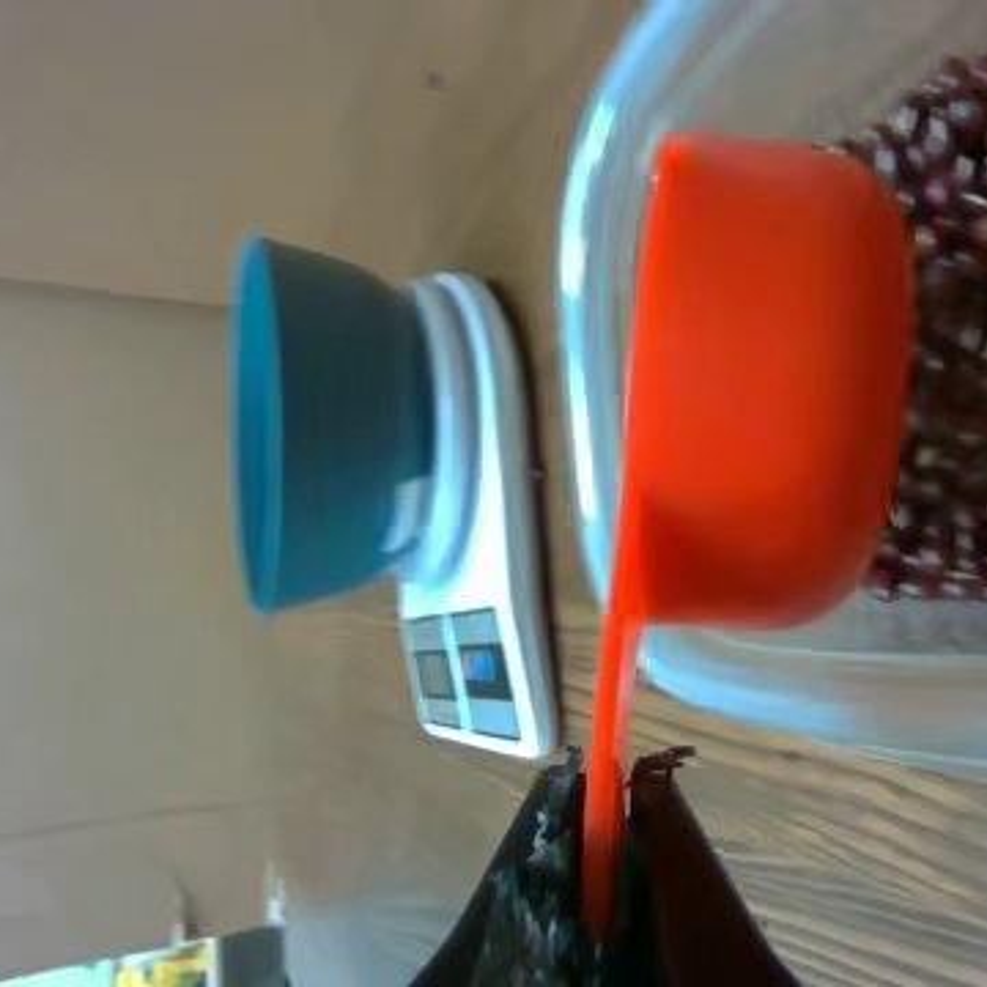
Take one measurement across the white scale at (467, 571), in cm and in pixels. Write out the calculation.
True size: about 21.1 cm
Opposite edges: (446, 274), (484, 747)
Size in the image = sqrt((484 - 446)^2 + (747 - 274)^2) = 475 px
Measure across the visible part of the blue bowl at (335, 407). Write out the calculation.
True size: about 13.9 cm
Opposite edges: (333, 259), (333, 593)
Size in the image = 593 - 259 = 334 px
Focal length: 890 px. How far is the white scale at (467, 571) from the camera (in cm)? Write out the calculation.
Depth = focal length * true size / size in the image = 890 * 21.1 / 475 = 39.5 cm
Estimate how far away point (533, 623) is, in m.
0.36
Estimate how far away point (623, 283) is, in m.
0.17
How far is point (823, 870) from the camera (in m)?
0.22
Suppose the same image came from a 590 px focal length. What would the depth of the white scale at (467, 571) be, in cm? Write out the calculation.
Depth = focal length * true size / size in the image = 590 * 21.1 / 475 = 26.2 cm
